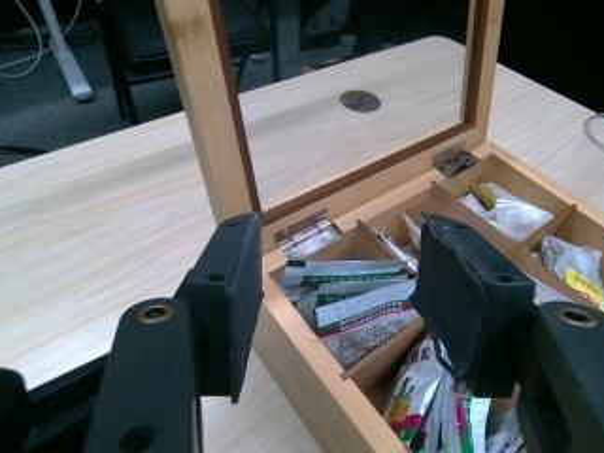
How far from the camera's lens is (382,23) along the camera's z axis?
0.230 m

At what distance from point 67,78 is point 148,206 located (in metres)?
1.484

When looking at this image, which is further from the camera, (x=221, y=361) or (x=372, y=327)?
(x=372, y=327)

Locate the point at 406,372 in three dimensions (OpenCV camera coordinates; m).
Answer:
(0.054, 0.076, 0.211)

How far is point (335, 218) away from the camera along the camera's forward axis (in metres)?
0.254

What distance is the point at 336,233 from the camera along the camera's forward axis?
0.249 metres

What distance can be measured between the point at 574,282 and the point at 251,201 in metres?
0.202

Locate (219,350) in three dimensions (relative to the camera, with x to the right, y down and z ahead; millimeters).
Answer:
(-16, 24, 80)

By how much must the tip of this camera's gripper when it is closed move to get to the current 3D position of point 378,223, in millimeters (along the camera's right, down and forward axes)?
(38, -9, 151)

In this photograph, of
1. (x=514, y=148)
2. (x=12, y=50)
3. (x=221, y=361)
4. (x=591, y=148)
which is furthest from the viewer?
(x=12, y=50)

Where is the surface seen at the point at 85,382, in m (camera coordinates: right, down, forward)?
(-0.036, 0.026, 0.067)

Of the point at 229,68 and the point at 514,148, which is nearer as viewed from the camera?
the point at 229,68

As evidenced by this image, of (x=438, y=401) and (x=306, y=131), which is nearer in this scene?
(x=438, y=401)

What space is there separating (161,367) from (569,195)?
30.7 centimetres

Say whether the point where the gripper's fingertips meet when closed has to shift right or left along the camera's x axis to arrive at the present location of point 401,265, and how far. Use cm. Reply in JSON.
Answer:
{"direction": "right", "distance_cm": 4.4}

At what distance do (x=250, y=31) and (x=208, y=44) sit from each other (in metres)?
0.027

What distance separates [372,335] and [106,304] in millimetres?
188

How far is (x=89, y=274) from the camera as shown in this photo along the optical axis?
0.302 meters

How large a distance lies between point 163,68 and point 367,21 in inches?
36.69

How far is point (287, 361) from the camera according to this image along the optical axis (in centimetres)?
21.6

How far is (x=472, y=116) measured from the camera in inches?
11.94

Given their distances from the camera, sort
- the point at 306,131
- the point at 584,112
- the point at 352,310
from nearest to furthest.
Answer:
the point at 352,310 → the point at 306,131 → the point at 584,112

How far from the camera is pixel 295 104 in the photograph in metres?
0.218

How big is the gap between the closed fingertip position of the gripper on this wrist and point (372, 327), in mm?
110

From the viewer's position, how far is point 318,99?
225mm

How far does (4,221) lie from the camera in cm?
33.0

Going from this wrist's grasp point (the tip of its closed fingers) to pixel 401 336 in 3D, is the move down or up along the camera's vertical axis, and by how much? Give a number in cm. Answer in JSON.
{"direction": "down", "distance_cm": 4.8}
